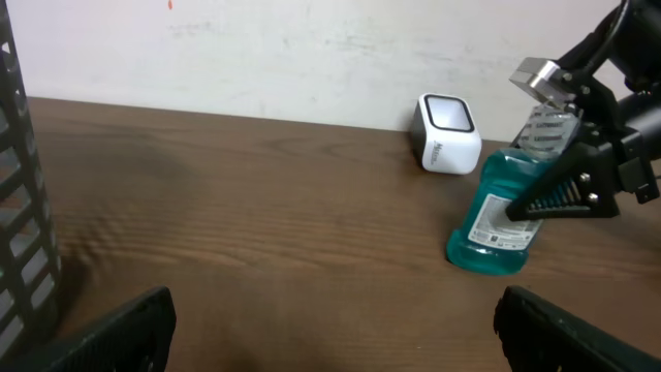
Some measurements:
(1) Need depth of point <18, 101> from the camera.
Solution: 173 mm from the camera.
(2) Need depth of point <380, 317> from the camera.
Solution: 292 mm from the camera.
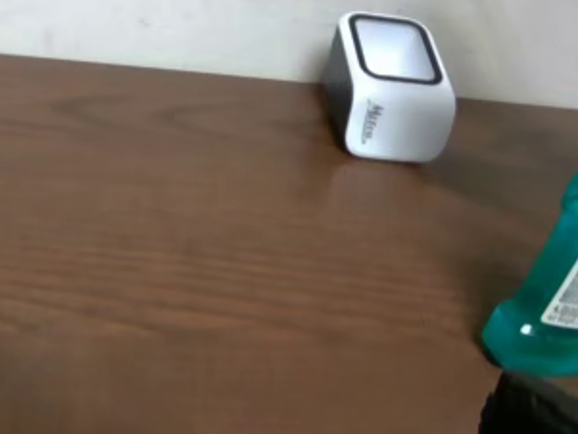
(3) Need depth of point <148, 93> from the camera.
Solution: 546 mm from the camera.
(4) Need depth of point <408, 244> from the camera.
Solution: 451 mm from the camera.
